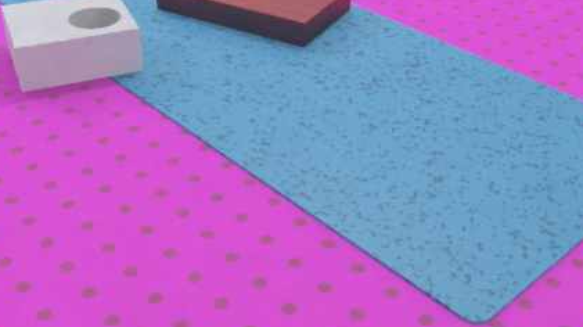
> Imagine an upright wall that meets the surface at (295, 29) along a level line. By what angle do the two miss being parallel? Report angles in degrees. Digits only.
1
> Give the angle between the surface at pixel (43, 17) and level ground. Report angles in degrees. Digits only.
0
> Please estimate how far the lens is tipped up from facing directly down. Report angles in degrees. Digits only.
55
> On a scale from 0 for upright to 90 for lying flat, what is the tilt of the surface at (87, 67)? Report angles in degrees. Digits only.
0
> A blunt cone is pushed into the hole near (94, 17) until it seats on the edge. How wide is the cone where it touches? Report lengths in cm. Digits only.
4
